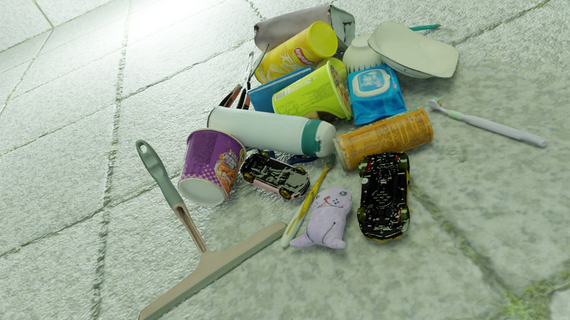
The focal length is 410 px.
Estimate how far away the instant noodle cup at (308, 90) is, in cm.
75.2
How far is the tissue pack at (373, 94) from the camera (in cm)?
74.1
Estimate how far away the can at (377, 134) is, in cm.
63.6
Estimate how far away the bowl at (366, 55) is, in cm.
84.1
